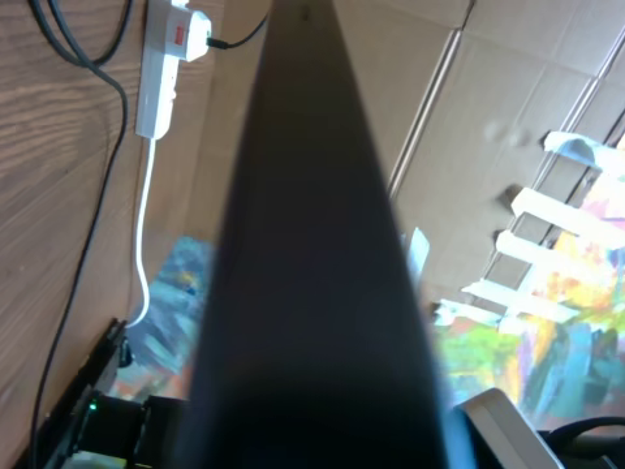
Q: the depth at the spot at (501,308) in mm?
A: about 1120 millimeters
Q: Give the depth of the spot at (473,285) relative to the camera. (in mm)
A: about 1085 millimeters
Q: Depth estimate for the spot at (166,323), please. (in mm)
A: about 1132 millimeters
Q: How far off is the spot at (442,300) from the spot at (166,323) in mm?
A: about 734 millimeters
